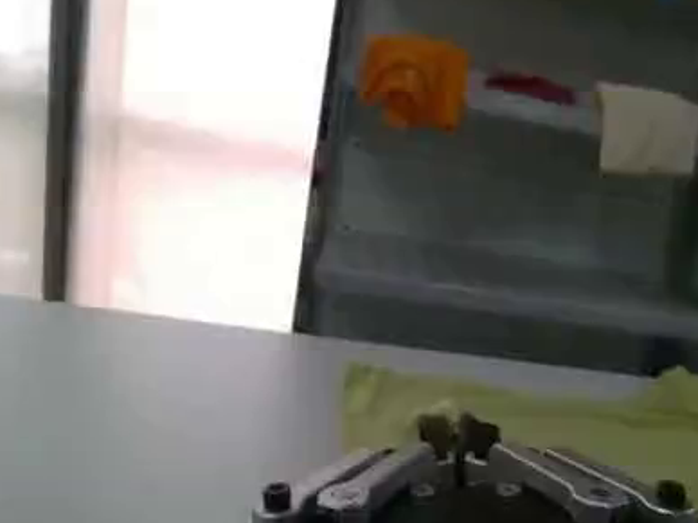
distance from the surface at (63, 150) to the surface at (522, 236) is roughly 1.2 m
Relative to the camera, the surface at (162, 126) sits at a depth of 1.6 m.
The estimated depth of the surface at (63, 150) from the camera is 1.7 m.
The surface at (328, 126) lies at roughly 1.0 m from the camera.
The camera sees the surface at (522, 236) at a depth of 1.5 m.
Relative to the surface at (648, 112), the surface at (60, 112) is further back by 0.6 m.
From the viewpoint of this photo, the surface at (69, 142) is 1.7 m away.
